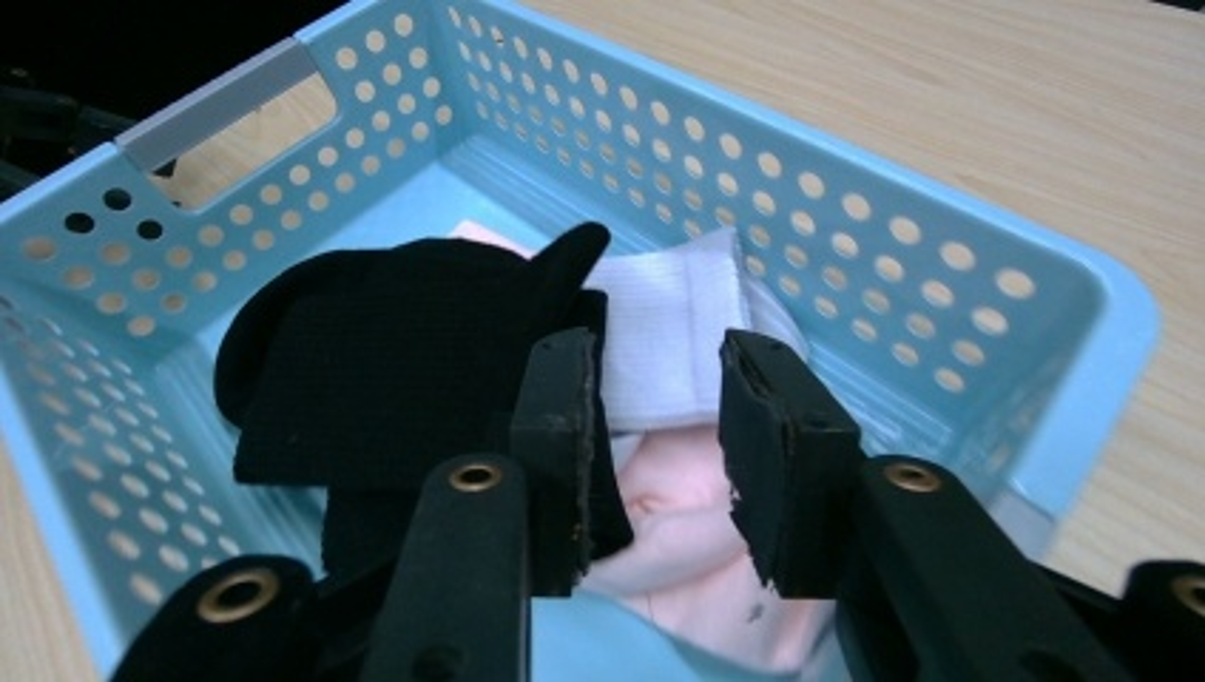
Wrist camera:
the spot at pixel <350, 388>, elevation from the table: 3.1 cm
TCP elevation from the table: 10.8 cm
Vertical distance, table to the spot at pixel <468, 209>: 0.0 cm
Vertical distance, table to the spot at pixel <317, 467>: 2.8 cm
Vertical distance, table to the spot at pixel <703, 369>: 2.9 cm
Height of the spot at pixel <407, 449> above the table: 2.9 cm
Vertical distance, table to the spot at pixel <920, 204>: 8.0 cm
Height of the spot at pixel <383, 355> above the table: 3.2 cm
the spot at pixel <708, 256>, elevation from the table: 3.7 cm
